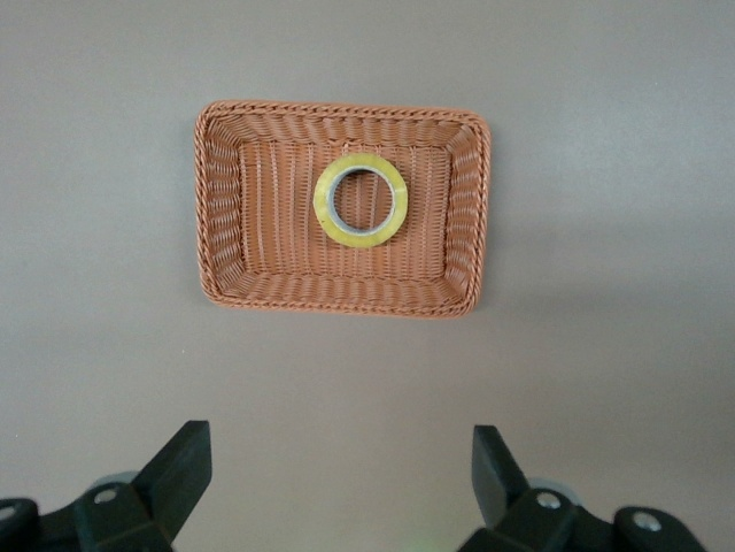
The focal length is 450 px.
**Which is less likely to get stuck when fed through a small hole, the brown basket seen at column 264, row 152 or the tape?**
The tape

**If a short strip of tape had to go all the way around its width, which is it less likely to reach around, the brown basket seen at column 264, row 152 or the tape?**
The brown basket

